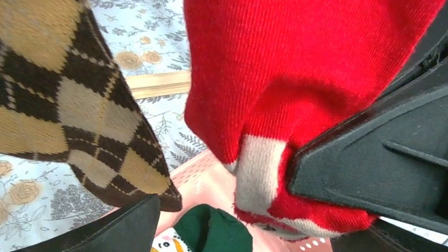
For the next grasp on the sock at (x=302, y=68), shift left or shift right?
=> With respect to the fingers, the sock at (x=302, y=68) is located on the right.
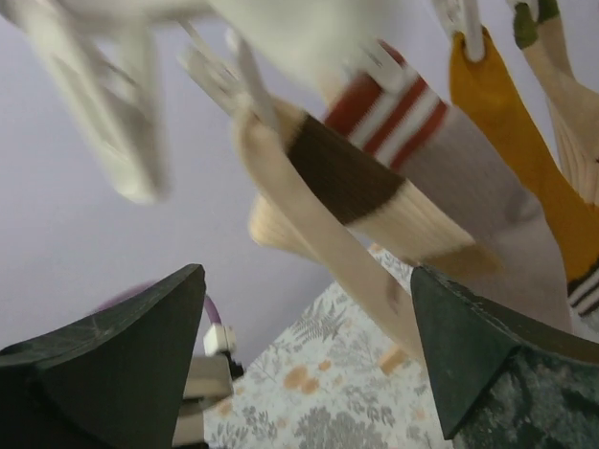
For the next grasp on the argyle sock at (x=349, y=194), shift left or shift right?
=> With respect to the fingers, the argyle sock at (x=349, y=194) is located on the right.
